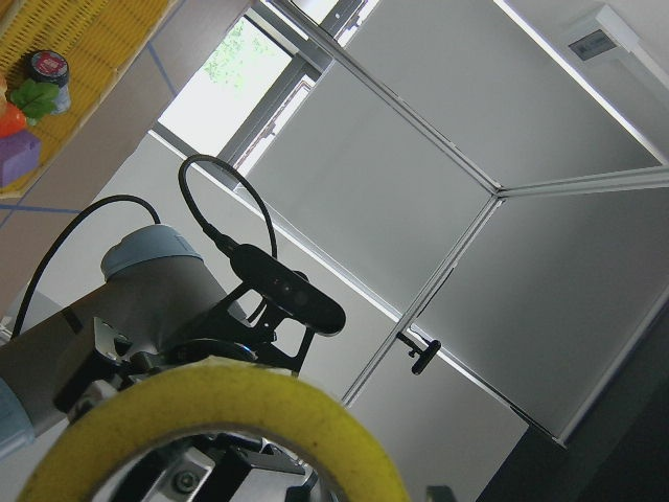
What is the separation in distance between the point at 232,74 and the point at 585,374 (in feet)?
9.540

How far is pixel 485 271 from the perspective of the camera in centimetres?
295.2

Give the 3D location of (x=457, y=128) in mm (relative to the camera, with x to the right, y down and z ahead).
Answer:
(700, -713, 2768)

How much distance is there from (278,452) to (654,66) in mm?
2891

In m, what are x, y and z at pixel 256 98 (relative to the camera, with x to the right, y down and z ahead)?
(-0.462, -0.913, 2.873)

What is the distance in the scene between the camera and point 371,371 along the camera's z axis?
1446 millimetres

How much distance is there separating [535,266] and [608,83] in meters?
1.112

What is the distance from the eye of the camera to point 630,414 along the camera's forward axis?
2848 millimetres

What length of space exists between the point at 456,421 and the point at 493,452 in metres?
0.343

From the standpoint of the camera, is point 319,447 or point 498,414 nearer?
point 319,447

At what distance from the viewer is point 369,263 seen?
9.206ft

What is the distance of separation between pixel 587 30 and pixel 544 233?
1146 millimetres

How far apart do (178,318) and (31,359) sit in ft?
0.400

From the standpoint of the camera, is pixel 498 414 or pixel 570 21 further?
pixel 498 414

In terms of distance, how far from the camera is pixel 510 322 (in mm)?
3021

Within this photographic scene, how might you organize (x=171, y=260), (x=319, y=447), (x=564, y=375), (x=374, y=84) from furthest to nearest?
(x=564, y=375), (x=374, y=84), (x=171, y=260), (x=319, y=447)

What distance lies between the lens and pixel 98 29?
2.277 feet

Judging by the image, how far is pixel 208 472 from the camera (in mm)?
181

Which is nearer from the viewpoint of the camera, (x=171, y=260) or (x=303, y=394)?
(x=303, y=394)

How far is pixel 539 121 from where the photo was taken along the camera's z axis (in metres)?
2.833

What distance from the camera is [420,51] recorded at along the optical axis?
2.685m

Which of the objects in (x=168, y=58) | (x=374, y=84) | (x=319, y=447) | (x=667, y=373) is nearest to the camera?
(x=319, y=447)

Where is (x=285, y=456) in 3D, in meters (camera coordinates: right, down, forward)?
(-0.025, 0.104, 0.247)
